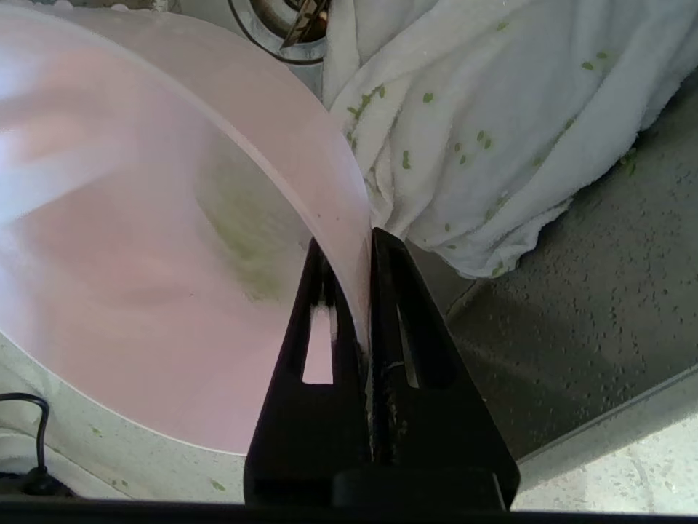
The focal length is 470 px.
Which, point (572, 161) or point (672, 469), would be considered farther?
point (572, 161)

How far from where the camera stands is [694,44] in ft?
0.928

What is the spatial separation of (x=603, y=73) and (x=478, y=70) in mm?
75

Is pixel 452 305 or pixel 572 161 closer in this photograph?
pixel 572 161

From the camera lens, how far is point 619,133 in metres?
0.309

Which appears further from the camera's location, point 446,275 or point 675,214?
point 446,275

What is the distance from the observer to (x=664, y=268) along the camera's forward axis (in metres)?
0.241

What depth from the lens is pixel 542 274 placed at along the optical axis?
1.163 ft

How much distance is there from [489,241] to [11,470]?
579 millimetres

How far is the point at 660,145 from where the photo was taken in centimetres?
29.6

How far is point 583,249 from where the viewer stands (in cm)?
31.9

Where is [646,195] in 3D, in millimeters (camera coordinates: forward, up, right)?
(283, 38, 171)

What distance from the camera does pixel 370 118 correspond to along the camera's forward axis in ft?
1.164

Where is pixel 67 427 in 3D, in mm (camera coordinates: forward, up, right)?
(429, -160, -271)

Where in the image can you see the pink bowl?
(122, 217)

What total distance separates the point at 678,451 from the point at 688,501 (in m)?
0.035

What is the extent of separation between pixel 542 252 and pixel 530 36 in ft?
0.507

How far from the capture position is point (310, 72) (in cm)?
36.7
